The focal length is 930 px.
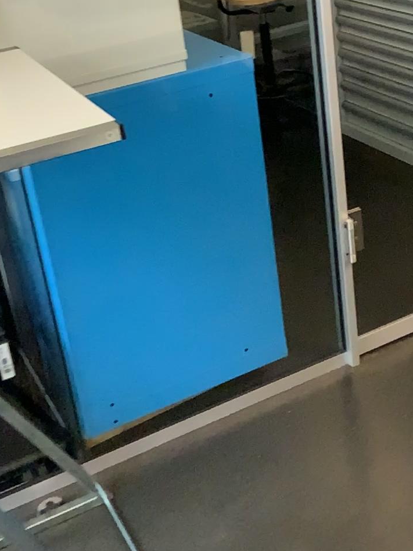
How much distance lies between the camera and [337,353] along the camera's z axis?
2622 mm

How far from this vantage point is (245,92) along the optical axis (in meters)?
2.23

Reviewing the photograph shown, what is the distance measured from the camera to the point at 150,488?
2268 millimetres

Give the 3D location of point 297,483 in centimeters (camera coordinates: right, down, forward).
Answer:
(21, 48, 222)

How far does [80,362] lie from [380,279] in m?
1.10

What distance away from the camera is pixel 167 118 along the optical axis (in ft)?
7.03

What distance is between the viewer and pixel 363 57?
3746 mm

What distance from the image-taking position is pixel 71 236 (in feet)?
7.09

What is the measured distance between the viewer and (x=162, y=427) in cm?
244

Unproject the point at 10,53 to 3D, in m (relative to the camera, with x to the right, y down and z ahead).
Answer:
(-0.37, -0.42, 1.74)

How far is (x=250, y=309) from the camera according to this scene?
8.10 ft

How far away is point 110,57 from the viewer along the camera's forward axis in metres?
2.02

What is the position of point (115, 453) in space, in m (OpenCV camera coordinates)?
(-0.22, 0.44, 2.38)
